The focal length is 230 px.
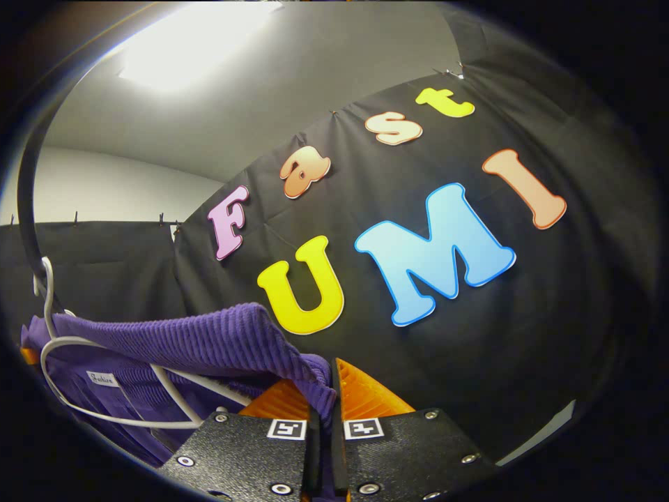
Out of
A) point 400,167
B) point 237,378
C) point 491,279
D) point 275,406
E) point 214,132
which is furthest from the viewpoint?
point 214,132

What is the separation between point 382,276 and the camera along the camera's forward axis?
56.6 centimetres

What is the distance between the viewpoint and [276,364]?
0.302 feet

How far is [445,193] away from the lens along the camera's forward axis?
53.2 centimetres

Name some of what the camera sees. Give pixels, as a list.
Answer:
- rail (24, 209)

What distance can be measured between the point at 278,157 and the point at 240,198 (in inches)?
10.77

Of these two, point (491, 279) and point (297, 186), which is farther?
point (297, 186)

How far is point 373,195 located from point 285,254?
1.175 feet

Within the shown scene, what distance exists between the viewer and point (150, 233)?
1014 mm

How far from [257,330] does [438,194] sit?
0.590 metres

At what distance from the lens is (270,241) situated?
79.2cm

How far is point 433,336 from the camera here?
461 mm

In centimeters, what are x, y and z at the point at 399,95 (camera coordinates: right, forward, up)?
(28.3, 70.0, 74.7)

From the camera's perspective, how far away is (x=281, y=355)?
0.093 m

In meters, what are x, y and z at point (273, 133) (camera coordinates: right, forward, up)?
(-0.650, 2.079, 1.460)

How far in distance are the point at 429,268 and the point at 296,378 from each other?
1.585ft

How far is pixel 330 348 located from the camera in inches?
22.71

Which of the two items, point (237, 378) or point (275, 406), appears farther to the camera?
point (237, 378)
